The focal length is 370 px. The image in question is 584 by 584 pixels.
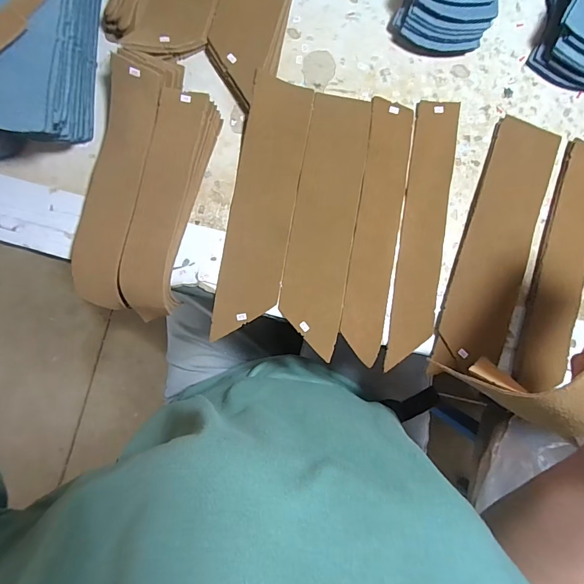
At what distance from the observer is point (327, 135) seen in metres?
0.334

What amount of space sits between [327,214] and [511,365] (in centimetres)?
20.8

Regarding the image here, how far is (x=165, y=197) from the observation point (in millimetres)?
315

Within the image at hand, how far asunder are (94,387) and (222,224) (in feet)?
3.532

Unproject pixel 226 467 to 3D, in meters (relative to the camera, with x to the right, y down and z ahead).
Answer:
(-0.033, 0.090, 0.191)

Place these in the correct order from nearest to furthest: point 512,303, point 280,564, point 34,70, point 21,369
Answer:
point 280,564, point 34,70, point 512,303, point 21,369

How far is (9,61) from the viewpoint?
0.878 feet

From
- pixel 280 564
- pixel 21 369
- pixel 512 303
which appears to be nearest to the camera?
pixel 280 564

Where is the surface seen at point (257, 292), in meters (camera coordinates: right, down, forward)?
(-0.030, 0.000, 0.326)

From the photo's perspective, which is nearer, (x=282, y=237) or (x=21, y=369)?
(x=282, y=237)

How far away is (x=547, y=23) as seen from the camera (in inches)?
13.50

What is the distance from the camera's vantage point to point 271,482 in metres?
0.194

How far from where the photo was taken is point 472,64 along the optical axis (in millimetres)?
343

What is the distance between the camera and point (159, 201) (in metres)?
0.315

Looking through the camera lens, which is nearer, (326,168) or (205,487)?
(205,487)

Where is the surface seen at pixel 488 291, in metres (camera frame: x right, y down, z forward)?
(0.168, 0.000, 0.320)

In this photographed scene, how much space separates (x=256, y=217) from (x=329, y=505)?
226mm

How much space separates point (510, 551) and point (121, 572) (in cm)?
29.3

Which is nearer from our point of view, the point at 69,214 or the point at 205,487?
the point at 205,487

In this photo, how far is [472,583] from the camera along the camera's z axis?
0.564 feet

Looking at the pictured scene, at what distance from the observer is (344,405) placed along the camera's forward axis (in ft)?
0.998

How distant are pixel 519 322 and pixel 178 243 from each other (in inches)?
12.02

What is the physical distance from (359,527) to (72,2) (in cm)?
40.6
